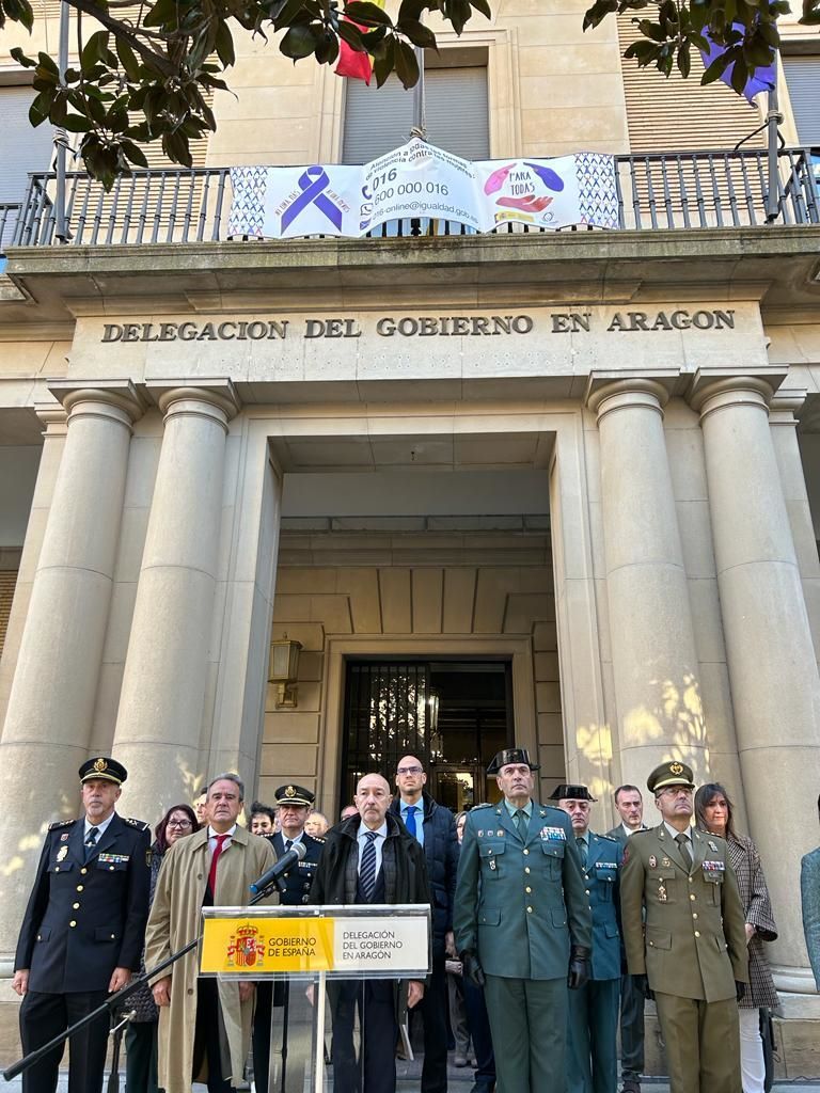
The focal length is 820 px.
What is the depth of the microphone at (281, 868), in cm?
379.7
